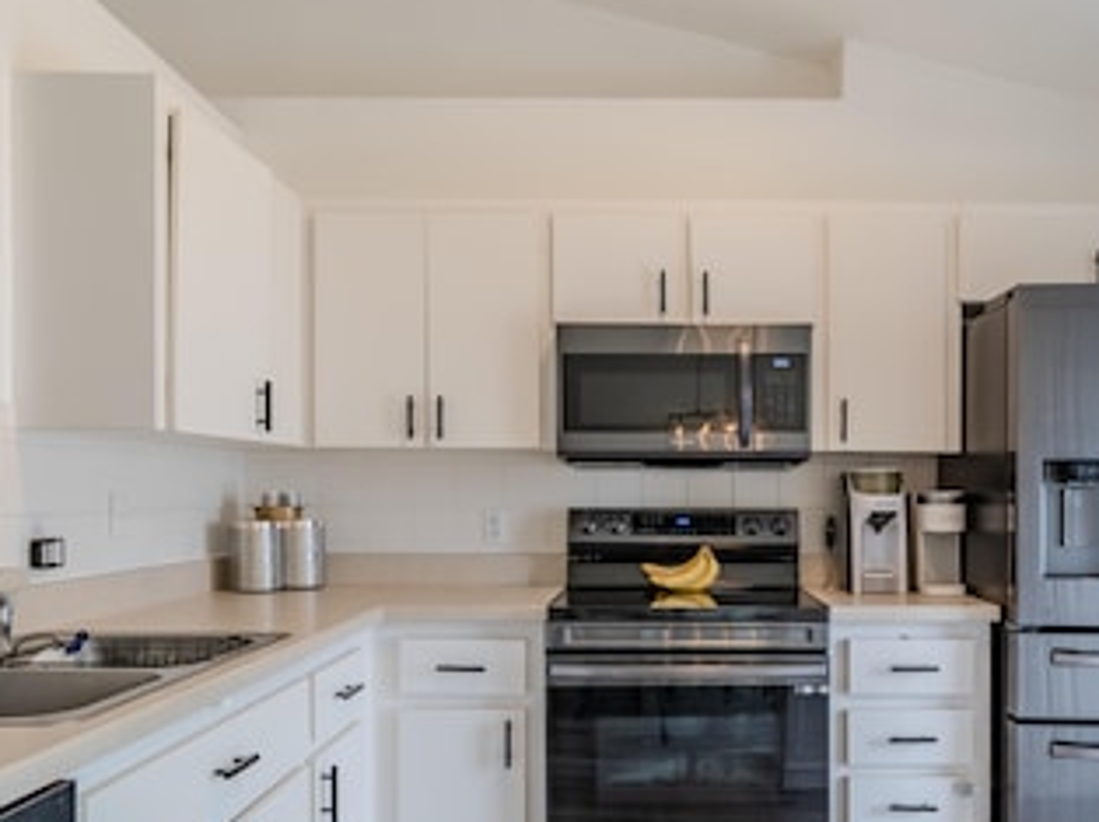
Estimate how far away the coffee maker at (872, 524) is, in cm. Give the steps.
Opposite edges: (875, 468), (878, 595)
True size ≈ 39.6 cm
Apparent size = √((878 - 875)² + (595 - 468)²) = 127 px
Focal length ≈ 1060 px
Depth = focal length · true size / apparent size = 1060 · 39.6 / 127 = 330.5 cm
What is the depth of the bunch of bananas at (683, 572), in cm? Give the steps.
Opposite edges: (648, 584), (719, 563)
True size ≈ 24.1 cm
Apparent size = √((719 - 648)² + (584 - 563)²) = 74 px
Depth = focal length · true size / apparent size = 1060 · 24.1 / 74 = 345.2 cm
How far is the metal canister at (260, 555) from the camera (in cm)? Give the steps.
Opposite edges: (256, 517), (256, 593)
True size ≈ 23.7 cm
Apparent size = 593 - 517 = 76 px
Depth = focal length · true size / apparent size = 1060 · 23.7 / 76 = 330.6 cm
